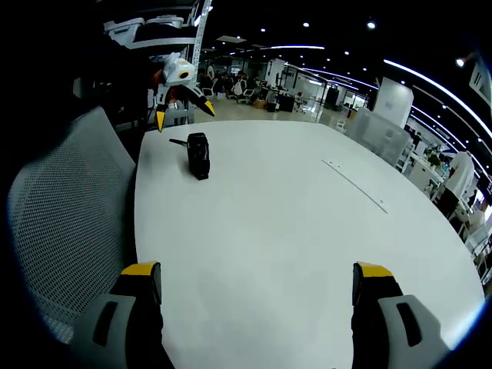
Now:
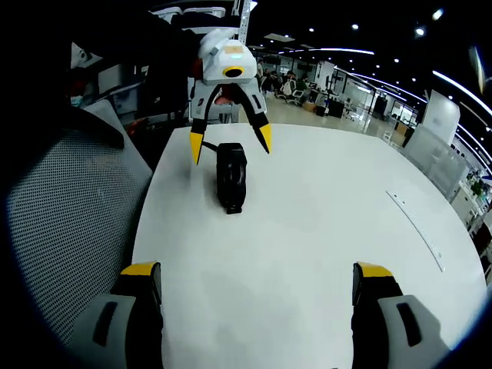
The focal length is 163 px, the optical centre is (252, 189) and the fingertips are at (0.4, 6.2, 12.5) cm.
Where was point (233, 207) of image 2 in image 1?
[202, 174]
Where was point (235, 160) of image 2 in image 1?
[201, 142]
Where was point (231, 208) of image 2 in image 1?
[201, 175]
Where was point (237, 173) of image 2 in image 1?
[203, 151]
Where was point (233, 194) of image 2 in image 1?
[202, 166]
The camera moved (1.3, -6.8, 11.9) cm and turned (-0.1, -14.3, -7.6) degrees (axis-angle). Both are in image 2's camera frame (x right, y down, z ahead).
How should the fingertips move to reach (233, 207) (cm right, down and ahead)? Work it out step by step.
Match in image 1: (202, 174)
Lens distortion: small
Corrected for the turn = (202, 174) rotated by (0.1, 14.3, 7.6) degrees = (246, 171)
Shift in y = 171 - 207 = -36 px
Pixels from centre = 171 - 189 = -18 px
Depth = (focal length * move down - pixels from centre * move ahead) / shift = (163 * (-6.8) - (-18) * 11.9) / (-36) = (-1108.4 - (-214.2)) / (-36) = -894.2 / (-36) = 24.8 cm
Right of the camera = (x - centre x) * depth / focal length = (233 - 252) * 24.8 / 163 = -2.9 cm
Down from the camera = (y - centre y) * depth / focal length = (207 - 189) * 24.8 / 163 = 2.7 cm
From the fingertips = (right, down, depth) - fingertips = (-2.9, 2.7, 24.8) - (0.4, 6.2, 12.5) = (-3.3, -3.5, 12.3) cm
Between the fingers? no
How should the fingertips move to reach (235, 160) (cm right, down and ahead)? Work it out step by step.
Match in image 1: (201, 142)
Lens distortion: too large to triangulate
Estimated depth ≈ 24.2 cm
Right of the camera = (x - centre x) * depth / focal length = (235 - 252) * 24.2 / 163 = -2.5 cm
Down from the camera = (y - centre y) * depth / focal length = (160 - 189) * 24.2 / 163 = -4.3 cm
From the fingertips = (right, down, depth) - fingertips = (-2.5, -4.3, 24.2) - (0.4, 6.2, 12.5) = (-2.9, -10.5, 11.7) cm
Between the fingers? no
